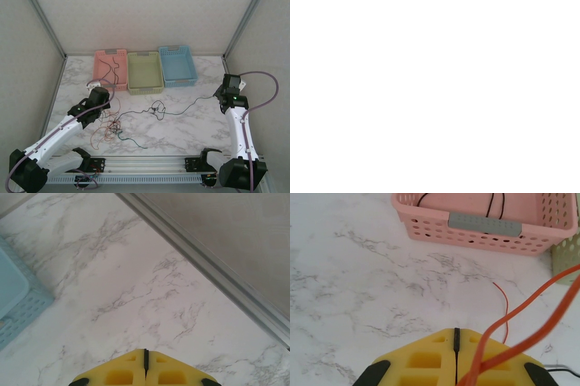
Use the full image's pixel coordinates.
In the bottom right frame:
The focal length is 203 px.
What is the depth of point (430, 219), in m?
0.225
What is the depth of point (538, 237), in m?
0.242
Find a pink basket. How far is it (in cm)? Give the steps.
Position in the image: (420, 213)
Opposite edges: (392, 204), (576, 204)
Apparent size = 576 - 392 = 184 px
Actual size ≈ 21.0 cm
Depth = focal length × actual size / apparent size = 203 × 21.0 / 184 = 23.2 cm
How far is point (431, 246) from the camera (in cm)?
29.5
